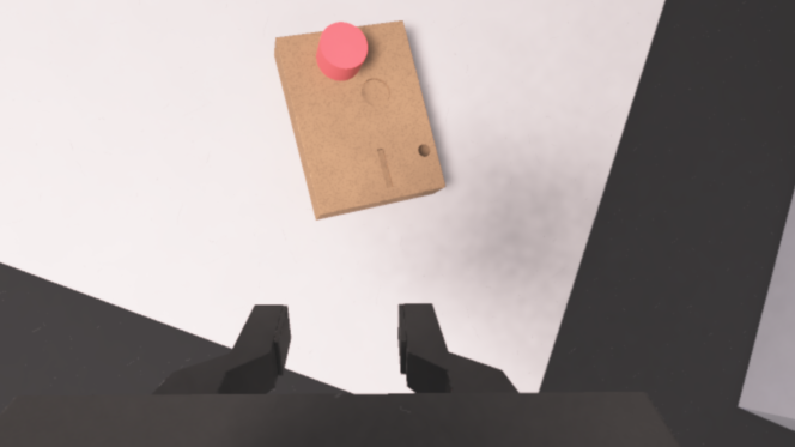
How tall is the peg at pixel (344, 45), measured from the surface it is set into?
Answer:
Approx. 1 inch
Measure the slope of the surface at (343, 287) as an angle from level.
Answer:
Approx. 0 deg
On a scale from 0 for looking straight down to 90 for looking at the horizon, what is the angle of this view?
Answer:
Approx. 18 deg
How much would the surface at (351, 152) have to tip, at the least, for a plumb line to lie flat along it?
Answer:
Approx. 90 deg
